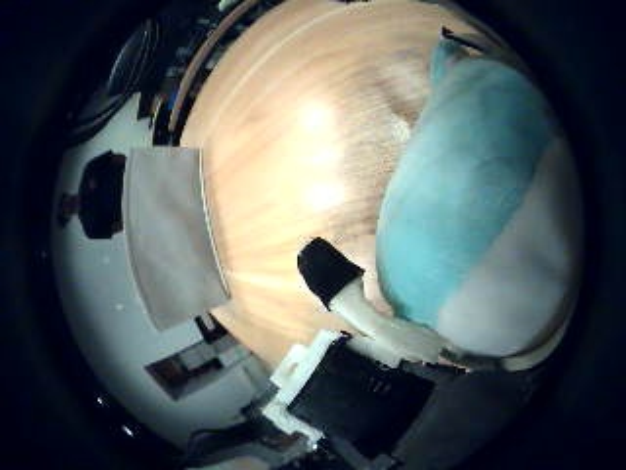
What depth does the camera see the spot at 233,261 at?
approximately 8.1 inches
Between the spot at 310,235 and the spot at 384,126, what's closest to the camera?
the spot at 384,126
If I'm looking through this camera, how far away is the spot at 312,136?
approximately 3.7 inches
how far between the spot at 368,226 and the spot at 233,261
approximately 7.9 inches
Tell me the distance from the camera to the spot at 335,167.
approximately 3.5 inches
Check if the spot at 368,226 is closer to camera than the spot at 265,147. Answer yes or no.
yes
